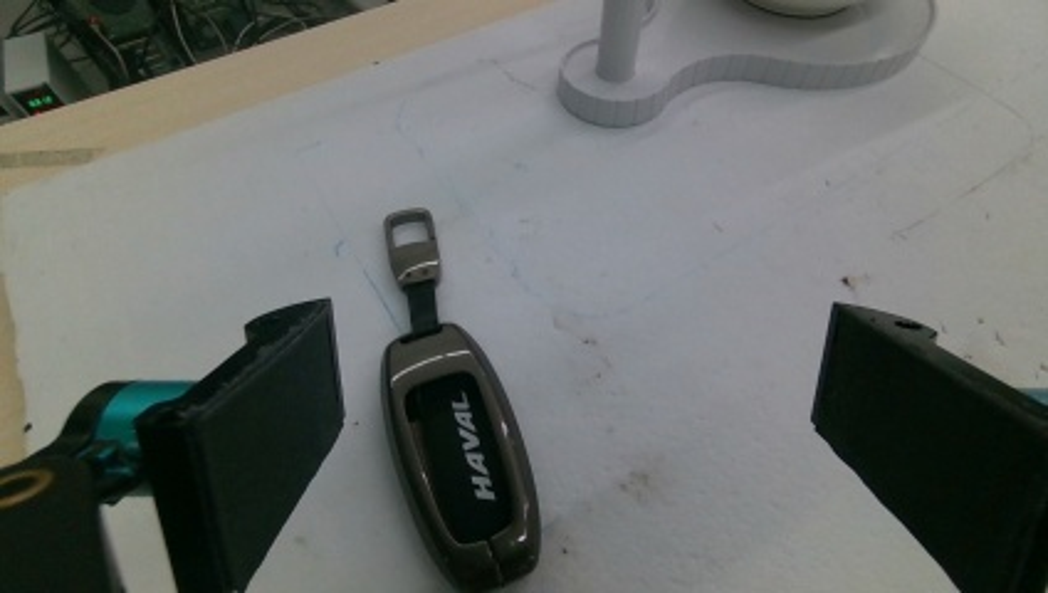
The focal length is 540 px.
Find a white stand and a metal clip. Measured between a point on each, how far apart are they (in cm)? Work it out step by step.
White stand: pixel (710, 40), depth ≈ 29.5 cm
Metal clip: pixel (414, 255), depth ≈ 21.9 cm
Gap in the image plane ≈ 19.4 cm
Depth gap = 29.5 - 21.9 = 7.6 cm
Distance = √(gap in the image plane² + depth gap²) = √(19.4² + 7.6²) = 20.8 cm
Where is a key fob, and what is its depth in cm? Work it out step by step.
Pixel: (460, 455)
Edge pixels: (386, 420), (497, 383)
Apparent size = √((497 - 386)² + (420 - 383)²) = 117 px
Actual size ≈ 3.7 cm
Depth = focal length × actual size / apparent size = 540 × 3.7 / 117 = 17.1 cm
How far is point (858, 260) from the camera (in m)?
0.23
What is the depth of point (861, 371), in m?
0.09
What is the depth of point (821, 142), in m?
0.27
